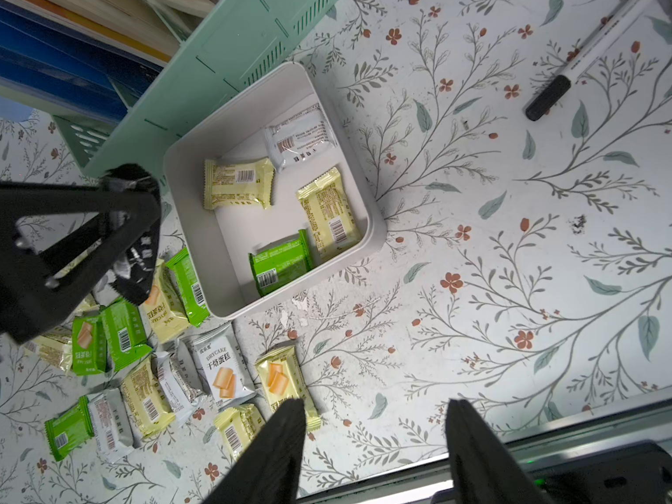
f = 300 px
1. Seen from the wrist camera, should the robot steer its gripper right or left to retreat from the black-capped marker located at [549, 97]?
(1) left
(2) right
1
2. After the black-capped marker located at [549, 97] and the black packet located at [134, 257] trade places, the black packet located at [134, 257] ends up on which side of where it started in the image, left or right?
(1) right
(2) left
1
